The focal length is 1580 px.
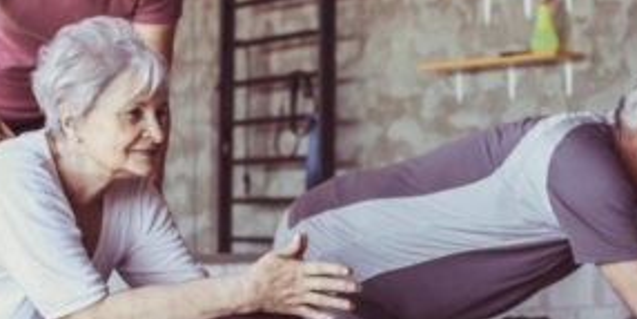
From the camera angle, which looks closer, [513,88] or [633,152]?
[633,152]

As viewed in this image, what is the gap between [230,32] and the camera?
8.04 metres

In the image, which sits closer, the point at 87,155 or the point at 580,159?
the point at 87,155

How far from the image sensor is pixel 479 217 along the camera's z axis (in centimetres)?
305

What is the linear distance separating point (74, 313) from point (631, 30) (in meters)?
4.51

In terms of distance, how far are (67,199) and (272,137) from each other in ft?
18.5

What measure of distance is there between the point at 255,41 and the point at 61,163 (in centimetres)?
561

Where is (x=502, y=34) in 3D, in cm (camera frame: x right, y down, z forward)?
(80, -54, 687)

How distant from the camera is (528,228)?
302 cm

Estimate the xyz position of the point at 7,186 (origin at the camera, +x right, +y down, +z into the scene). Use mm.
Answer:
(-444, 38, 2269)

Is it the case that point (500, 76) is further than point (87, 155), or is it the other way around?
point (500, 76)

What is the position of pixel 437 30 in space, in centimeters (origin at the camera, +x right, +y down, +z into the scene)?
(54, -58, 716)

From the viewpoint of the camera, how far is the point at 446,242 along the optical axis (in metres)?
3.12

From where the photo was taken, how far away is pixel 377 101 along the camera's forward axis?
7423 mm

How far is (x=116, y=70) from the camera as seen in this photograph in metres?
2.29

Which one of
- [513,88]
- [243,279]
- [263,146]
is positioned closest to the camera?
[243,279]

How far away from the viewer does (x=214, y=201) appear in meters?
8.28

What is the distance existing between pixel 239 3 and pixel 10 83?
16.8 ft

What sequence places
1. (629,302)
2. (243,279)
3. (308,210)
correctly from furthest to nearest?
(308,210), (629,302), (243,279)

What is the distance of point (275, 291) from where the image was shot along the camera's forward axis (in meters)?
2.22

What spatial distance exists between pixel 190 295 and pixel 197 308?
2cm

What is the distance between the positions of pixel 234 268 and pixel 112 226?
2.94m

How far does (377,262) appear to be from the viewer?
3.20 metres
